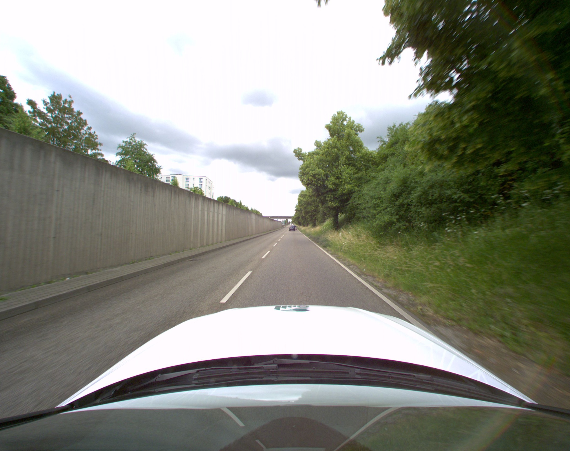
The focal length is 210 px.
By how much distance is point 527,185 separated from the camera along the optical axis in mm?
2913

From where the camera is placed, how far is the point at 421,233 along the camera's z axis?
26.2 ft

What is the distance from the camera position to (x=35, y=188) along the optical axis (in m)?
4.86

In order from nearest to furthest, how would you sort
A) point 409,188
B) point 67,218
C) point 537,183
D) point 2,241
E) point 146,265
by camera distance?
1. point 537,183
2. point 2,241
3. point 67,218
4. point 146,265
5. point 409,188

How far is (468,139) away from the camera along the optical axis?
3.03 m

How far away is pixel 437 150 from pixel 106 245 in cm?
901

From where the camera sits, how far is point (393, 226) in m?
9.41

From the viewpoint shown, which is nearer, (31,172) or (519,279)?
(519,279)

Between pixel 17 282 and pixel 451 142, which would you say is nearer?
pixel 451 142

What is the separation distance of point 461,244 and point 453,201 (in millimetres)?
2073

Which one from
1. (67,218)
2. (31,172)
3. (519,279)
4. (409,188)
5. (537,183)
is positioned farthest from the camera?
(409,188)

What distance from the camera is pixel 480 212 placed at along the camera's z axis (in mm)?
6951

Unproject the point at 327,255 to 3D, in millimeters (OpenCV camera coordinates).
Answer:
(1987, 1598, 11103)

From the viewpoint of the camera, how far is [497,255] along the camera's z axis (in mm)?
4240

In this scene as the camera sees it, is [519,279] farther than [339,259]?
No

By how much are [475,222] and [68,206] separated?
36.9 ft

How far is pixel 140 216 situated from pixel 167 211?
1870 mm

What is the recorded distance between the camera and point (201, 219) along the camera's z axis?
1389 centimetres

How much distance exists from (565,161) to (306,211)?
38.3 m

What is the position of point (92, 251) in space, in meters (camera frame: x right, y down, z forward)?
(-5.80, 0.79, 6.31)

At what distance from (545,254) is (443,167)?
2.18m

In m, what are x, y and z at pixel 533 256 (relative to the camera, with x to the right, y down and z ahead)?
(4.57, 0.59, 3.98)

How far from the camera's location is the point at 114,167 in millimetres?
7031
